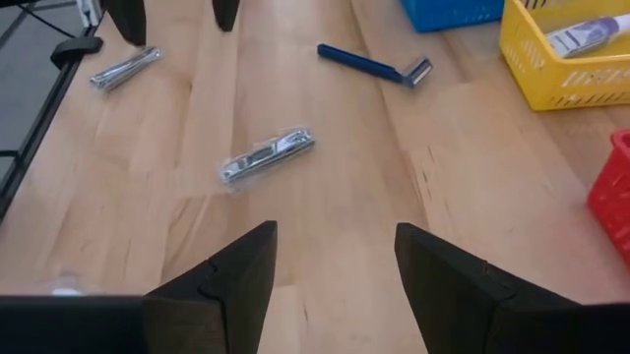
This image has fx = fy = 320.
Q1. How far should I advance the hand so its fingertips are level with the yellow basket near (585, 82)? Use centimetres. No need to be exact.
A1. ~14cm

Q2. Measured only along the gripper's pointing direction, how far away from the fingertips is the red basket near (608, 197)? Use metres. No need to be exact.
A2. ~0.08m

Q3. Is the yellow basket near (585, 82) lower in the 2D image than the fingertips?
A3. no

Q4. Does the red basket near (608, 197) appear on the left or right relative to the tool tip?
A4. right

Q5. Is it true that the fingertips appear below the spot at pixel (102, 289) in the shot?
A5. no

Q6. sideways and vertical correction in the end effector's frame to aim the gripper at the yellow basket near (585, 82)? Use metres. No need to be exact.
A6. right: 0.18m, up: 0.04m

